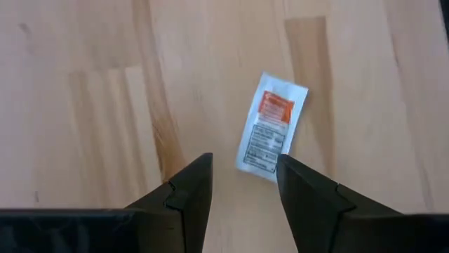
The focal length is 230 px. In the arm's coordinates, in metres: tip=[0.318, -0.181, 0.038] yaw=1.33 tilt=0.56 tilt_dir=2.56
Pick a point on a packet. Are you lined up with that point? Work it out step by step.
Packet: at (279, 95)
Spot straight below the gripper: (231, 168)
Gap right in the picture ≈ 0.030 m
Gap up in the picture ≈ 0.046 m
Picture right, in the arm's axes = (cos(yaw), sin(yaw)) = (cos(1.33), sin(1.33)) = (0.238, 0.971)
Picture up, in the arm's axes = (-sin(yaw), cos(yaw)) = (-0.971, 0.238)
Move = gap right · picture right + gap up · picture up = 0.030 · (0.238, 0.971) + 0.046 · (-0.971, 0.238) = (-0.038, 0.040) m
Target = tip + move = (0.318, -0.181) + (-0.038, 0.040) = (0.280, -0.141) m
Length of the move = √((-0.038)² + 0.040²) = 0.055 m
Lined up (within 0.02 m)? 0.055 ≥ 0.02, so no
